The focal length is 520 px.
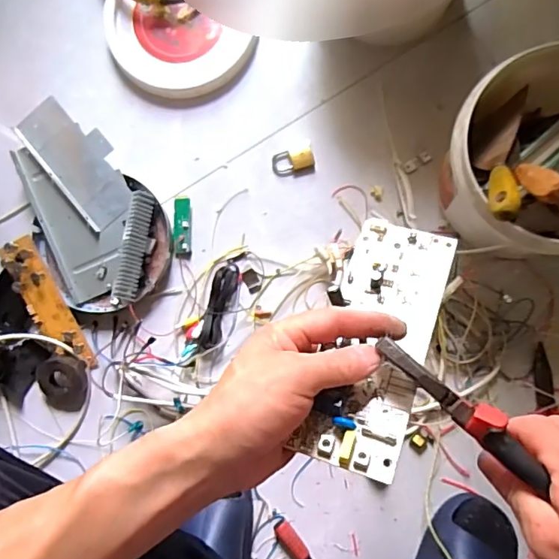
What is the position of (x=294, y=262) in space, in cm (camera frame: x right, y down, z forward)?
(2.1, -2.3, 74.9)

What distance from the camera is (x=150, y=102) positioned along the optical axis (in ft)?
2.569

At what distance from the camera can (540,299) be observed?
28.06 inches

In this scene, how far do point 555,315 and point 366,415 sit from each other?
0.489 meters

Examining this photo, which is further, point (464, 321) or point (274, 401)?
point (464, 321)

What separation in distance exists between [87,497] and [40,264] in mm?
519

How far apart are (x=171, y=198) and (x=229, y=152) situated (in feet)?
0.359

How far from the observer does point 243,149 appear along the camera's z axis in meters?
0.774

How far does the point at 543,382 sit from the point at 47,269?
703 mm

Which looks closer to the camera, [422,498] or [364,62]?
[422,498]

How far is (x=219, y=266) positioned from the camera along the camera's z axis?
745 mm

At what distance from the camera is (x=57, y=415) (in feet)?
2.405

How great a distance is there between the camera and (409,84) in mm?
774

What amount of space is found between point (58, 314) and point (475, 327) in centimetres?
57.9

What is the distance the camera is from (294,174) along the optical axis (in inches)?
30.05

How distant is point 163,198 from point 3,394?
0.367m

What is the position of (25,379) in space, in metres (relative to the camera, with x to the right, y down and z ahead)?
(-0.373, 0.147, 0.734)

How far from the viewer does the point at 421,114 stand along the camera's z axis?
30.34 inches

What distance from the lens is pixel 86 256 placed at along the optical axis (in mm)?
740

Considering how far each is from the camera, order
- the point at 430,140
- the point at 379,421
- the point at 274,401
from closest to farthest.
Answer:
1. the point at 274,401
2. the point at 379,421
3. the point at 430,140

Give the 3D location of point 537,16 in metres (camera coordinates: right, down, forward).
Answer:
(0.361, -0.368, 0.782)

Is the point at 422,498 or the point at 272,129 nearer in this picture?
the point at 422,498

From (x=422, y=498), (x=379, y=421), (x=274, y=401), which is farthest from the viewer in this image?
(x=422, y=498)
